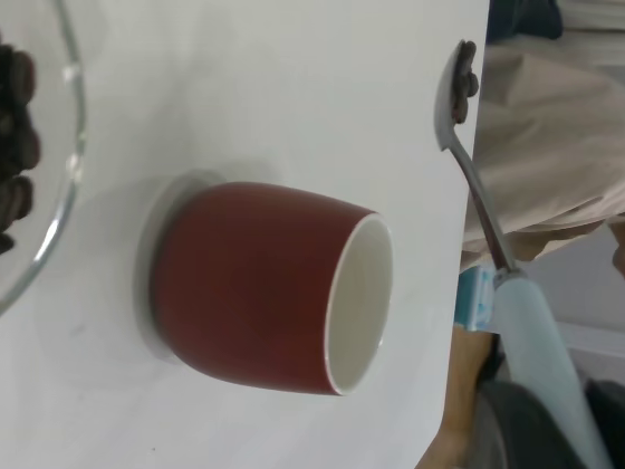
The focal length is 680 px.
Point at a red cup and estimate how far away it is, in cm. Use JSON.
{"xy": [248, 290], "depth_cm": 27.8}
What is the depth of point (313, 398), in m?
0.508
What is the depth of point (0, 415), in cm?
24.9
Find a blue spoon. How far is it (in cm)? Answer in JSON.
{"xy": [536, 347], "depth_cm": 12.0}
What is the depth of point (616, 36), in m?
1.139
